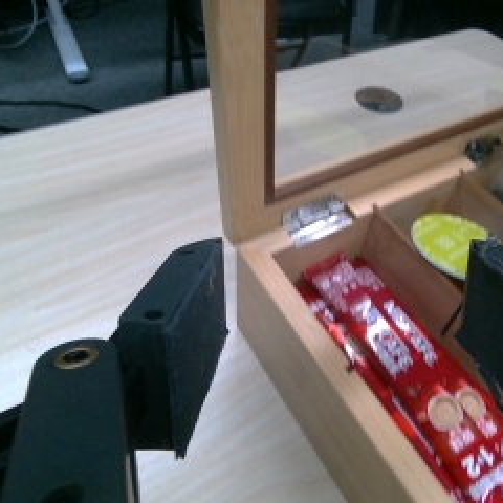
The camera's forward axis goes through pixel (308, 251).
Input: where is the hinge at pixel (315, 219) relative to the camera? answer as x, y, z in centimeters, using x right, y down, z forward.
Output: (0.4, -1.7, 24.0)
